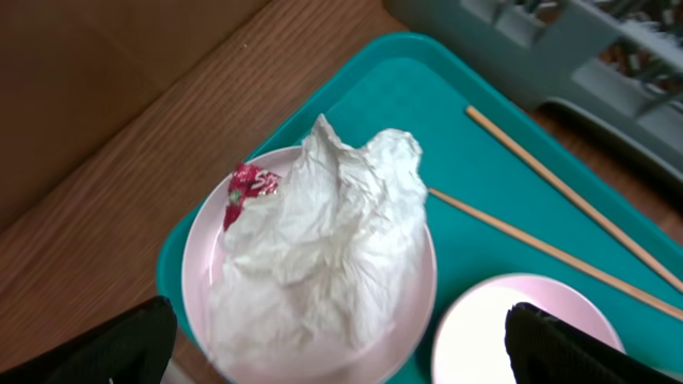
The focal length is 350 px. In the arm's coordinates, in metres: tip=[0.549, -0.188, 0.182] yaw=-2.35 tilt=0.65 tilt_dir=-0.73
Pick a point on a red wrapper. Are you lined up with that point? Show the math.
Red wrapper: at (252, 185)
Going straight down, the gripper lands at: (346, 283)
Offset right in the image: about -0.067 m
Offset up in the image: about 0.066 m
Image right, in the arm's axes = (cos(yaw), sin(yaw)) = (cos(-2.35), sin(-2.35)) = (-0.703, -0.711)
Image up, in the arm's axes = (-sin(yaw), cos(yaw)) = (0.711, -0.703)
Move = offset right * image right + offset up * image up = -0.067 * (-0.703, -0.711) + 0.066 * (0.711, -0.703) = (0.094, 0.001) m
New position = tip + move = (0.549, -0.188) + (0.094, 0.001) = (0.643, -0.187) m
Distance to move = sqrt(0.094^2 + 0.001^2) = 0.094 m
Lined up (within 0.02 m)? 0.094 >= 0.02, so no
